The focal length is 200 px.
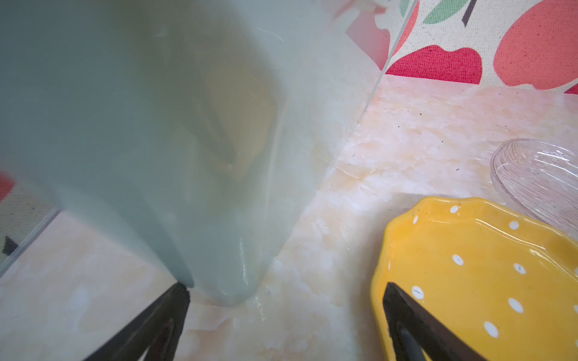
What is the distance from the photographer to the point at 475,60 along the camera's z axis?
0.368 metres

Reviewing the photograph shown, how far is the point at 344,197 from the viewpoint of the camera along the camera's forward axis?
20.3 cm

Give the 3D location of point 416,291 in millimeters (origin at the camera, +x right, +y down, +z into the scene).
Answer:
(94, 76, 143)

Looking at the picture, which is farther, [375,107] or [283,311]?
[375,107]

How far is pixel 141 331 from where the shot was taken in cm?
6.6

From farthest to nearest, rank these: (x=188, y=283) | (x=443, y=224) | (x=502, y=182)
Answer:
(x=502, y=182) > (x=443, y=224) > (x=188, y=283)

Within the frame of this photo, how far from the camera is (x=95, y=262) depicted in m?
0.154

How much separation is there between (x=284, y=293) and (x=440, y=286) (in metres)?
0.113

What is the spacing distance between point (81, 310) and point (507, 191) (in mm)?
389

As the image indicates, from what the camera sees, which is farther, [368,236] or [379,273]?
[368,236]

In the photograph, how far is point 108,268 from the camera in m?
0.152

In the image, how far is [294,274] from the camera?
156mm

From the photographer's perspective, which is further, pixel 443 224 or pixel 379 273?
pixel 443 224

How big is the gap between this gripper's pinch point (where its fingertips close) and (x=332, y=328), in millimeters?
69

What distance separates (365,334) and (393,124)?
0.248 m

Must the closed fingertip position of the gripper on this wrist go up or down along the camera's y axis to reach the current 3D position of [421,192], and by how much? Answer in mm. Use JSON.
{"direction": "up", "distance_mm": 36}

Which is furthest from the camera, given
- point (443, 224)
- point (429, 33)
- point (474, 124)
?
point (429, 33)

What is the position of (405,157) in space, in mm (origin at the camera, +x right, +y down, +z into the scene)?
(147, -22, 245)

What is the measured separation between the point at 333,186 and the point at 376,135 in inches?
4.32

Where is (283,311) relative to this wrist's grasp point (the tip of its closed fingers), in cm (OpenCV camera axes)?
(0.0, 3.6, 4.6)

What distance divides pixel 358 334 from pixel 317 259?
5.1 centimetres

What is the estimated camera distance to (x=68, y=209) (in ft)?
0.567

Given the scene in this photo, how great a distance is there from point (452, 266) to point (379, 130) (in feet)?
0.567

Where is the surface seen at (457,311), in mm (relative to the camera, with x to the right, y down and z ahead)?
(118, 86, 138)

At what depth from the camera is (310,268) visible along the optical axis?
0.159 m

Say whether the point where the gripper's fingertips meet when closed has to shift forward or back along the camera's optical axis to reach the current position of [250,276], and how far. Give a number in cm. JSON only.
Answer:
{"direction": "forward", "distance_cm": 5.9}

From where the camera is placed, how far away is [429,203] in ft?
0.576
